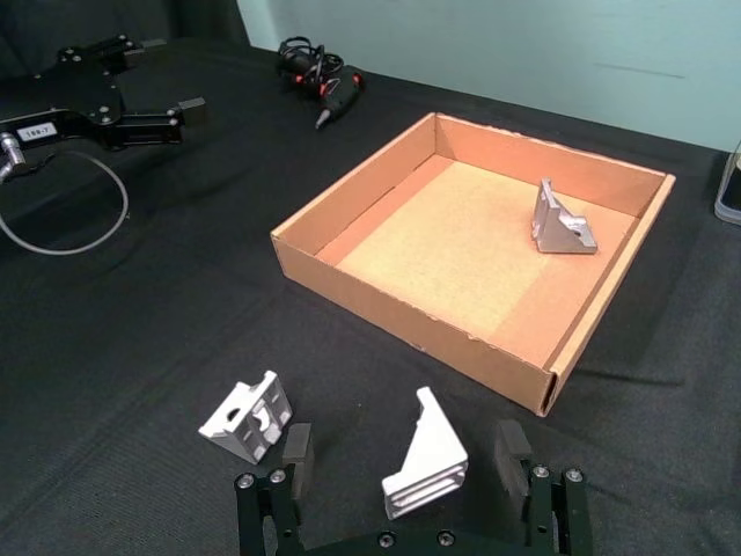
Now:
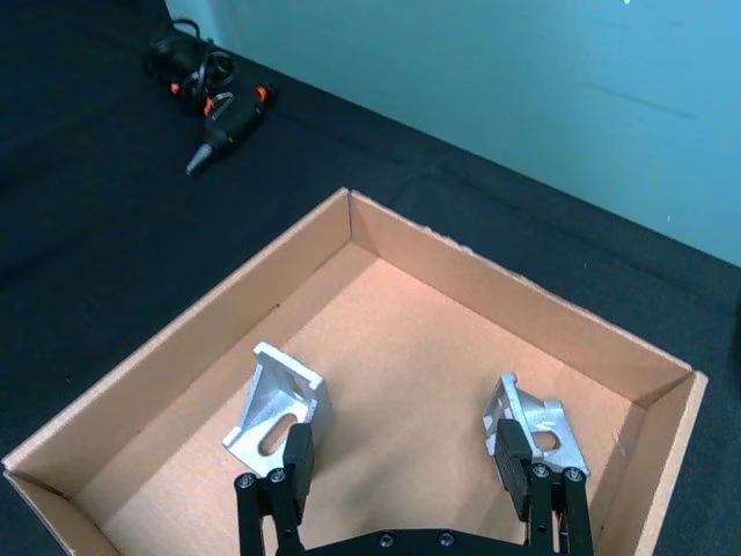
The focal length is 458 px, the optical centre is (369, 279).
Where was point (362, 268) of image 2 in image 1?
[445, 167]
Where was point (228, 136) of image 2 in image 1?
[340, 104]
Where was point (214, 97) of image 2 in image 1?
[326, 83]
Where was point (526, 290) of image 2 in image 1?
[556, 151]
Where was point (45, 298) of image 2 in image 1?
[242, 197]
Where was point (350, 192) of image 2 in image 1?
[436, 114]
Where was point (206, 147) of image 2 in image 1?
[326, 111]
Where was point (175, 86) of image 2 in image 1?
[299, 77]
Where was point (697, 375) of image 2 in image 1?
[667, 177]
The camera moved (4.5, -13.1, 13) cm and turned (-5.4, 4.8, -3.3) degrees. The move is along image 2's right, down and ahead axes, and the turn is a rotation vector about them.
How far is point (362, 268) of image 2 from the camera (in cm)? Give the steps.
Same point in image 1: (445, 167)
Lens distortion: small
Corrected for the turn = (445, 167) rotated by (5.4, -4.8, 3.3) degrees = (415, 125)
Parallax in y = 125 - 268 = -143 px
Pixels from centre = 125 - 279 = -154 px
Depth = (focal length * move down - pixels from centre * move ahead) / parallax = (458 * (-13.1) - (-154) * 13) / (-143) = (-5999.8 - (-2002)) / (-143) = -3997.8 / (-143) = 28.0 cm
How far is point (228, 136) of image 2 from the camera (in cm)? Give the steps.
Same point in image 1: (340, 104)
Lens distortion: small
Corrected for the turn = (340, 104) rotated by (5.4, -4.8, 3.3) degrees = (311, 48)
Parallax in y = 48 - 136 = -88 px
Pixels from centre = 48 - 279 = -231 px
Depth = (focal length * move down - pixels from centre * move ahead) / parallax = (458 * (-13.1) - (-231) * 13) / (-88) = (-5999.8 - (-3003)) / (-88) = -2996.8 / (-88) = 34.1 cm
